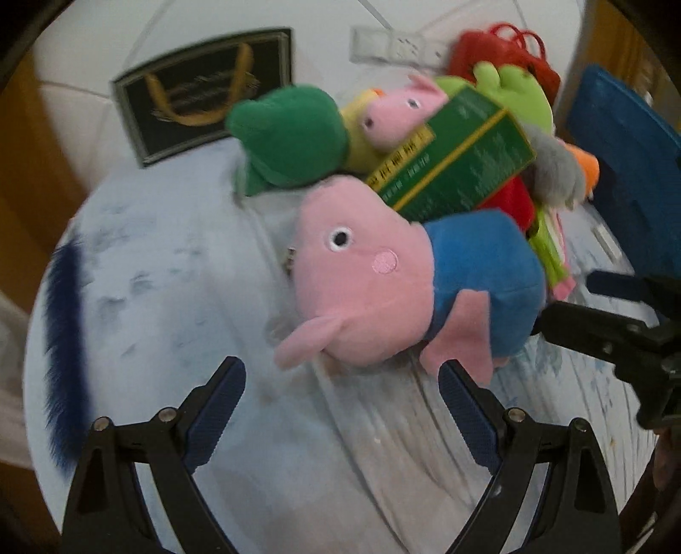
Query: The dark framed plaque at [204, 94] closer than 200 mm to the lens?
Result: No.
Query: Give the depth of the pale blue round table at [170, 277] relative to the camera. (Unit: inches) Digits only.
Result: 8.3
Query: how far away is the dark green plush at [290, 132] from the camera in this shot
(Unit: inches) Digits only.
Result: 7.4
